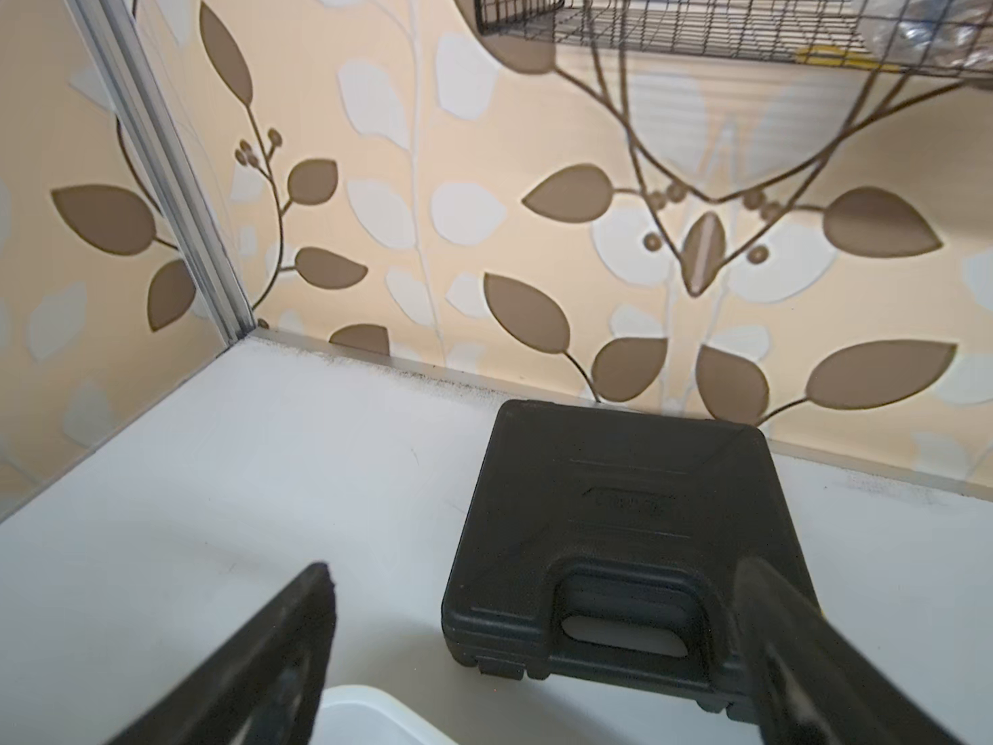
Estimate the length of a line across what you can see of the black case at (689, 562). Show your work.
Actual size ~ 22.5 cm
Edge pixels: (465, 522), (811, 585)
Size in the image = sqrt((811 - 465)**2 + (585 - 522)**2) = 352 px
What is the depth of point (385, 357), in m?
0.593
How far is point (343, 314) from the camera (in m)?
0.581
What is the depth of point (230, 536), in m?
0.394
